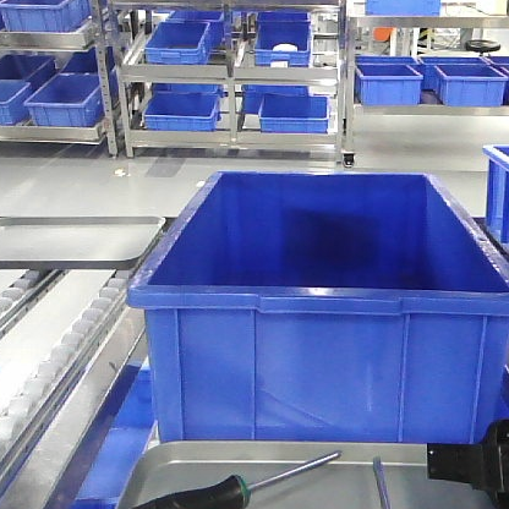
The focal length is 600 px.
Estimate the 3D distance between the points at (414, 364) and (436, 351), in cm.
2.3
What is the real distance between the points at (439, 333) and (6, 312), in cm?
67.9
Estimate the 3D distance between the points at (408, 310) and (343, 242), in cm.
47.4
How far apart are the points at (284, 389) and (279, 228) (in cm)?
44.5
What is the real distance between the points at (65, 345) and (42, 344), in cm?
147.7
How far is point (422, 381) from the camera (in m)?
0.55
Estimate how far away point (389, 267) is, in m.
0.99
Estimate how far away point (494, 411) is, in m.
0.56
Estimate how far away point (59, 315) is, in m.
2.25
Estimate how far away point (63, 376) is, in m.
0.73
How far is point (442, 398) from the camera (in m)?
0.56
